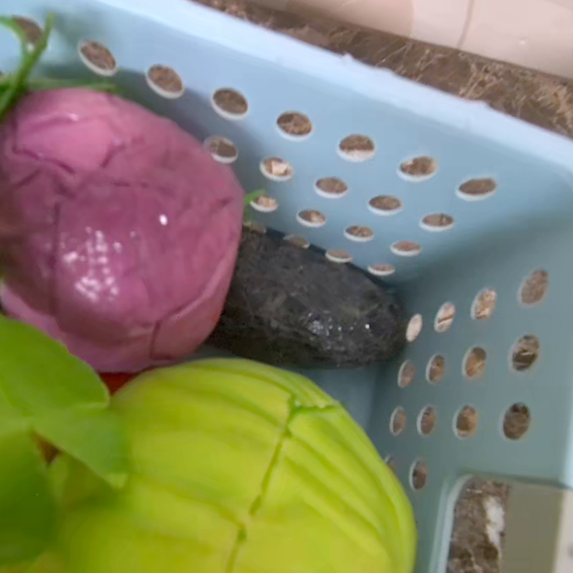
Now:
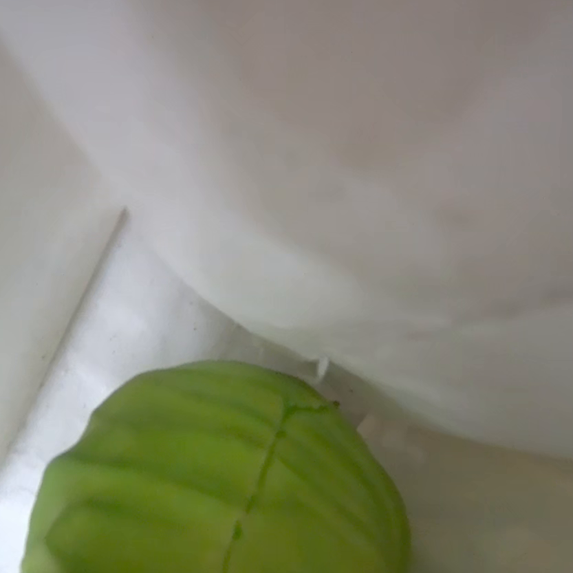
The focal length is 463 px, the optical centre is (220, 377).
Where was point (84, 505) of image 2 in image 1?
moved
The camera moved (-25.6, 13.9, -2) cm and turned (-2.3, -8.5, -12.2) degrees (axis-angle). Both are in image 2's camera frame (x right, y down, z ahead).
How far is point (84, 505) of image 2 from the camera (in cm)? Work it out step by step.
Match in image 1: it moved, so can't triangulate
Depth ≈ 6.5 cm
